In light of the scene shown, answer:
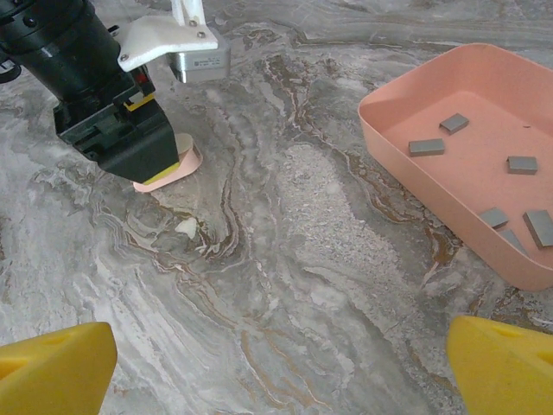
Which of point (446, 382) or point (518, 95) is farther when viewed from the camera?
point (518, 95)

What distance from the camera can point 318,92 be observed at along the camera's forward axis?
1.163ft

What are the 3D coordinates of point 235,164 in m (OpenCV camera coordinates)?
(-0.040, -0.041, 0.320)

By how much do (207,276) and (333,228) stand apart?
0.102 m

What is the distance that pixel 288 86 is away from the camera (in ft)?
1.219

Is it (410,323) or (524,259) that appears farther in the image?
(410,323)

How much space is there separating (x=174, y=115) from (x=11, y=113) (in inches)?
10.86

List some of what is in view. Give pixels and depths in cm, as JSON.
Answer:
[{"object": "stapler", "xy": [168, 173], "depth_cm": 28.0}, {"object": "salmon tray", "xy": [389, 130], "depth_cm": 29.9}]

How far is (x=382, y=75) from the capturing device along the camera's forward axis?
0.348 meters

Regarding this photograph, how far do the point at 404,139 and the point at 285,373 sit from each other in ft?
0.688

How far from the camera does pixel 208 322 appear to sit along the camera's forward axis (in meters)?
0.237

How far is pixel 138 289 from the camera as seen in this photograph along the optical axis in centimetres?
26.4

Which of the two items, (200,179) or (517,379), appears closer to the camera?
(517,379)

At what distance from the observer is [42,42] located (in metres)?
0.191

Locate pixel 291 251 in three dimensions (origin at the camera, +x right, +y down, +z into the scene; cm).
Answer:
(1.0, 3.3, 25.5)

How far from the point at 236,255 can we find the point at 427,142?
0.182m

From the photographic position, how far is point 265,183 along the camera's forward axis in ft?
0.979

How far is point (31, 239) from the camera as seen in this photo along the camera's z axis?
32.1 centimetres
